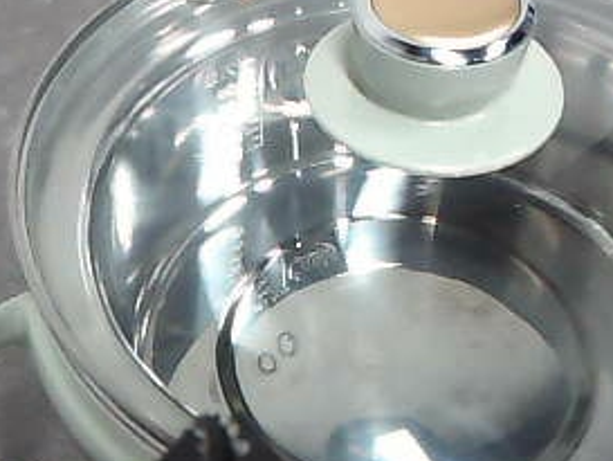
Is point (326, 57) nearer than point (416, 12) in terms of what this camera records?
No

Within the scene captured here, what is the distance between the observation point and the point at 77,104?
326mm

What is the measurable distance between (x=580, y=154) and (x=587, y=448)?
0.10 meters

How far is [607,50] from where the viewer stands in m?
0.36

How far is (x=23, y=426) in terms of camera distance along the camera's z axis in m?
0.41

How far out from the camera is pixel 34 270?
0.27 m

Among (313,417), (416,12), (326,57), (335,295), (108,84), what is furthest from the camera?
(335,295)

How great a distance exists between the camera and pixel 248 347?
379mm

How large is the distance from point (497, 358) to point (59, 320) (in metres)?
0.18

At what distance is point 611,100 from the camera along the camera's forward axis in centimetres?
35.7

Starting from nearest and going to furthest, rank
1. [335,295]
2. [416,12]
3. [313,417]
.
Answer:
[416,12] < [313,417] < [335,295]

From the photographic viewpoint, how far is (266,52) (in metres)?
0.37

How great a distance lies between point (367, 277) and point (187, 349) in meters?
0.08

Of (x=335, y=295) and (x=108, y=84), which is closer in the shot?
(x=108, y=84)

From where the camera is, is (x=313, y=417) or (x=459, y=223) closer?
(x=313, y=417)

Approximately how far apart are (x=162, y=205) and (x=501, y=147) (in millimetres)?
135

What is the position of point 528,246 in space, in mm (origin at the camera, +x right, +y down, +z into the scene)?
(83, 6, 390)

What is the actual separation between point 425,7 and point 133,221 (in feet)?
0.42

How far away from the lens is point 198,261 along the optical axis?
0.37 metres

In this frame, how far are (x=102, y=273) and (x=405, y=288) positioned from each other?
140mm

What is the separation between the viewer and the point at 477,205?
39.4cm

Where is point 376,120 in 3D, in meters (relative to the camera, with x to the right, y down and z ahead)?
(0.018, -0.029, 0.267)

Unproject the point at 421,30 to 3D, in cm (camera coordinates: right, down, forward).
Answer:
(2.8, -5.0, 25.8)
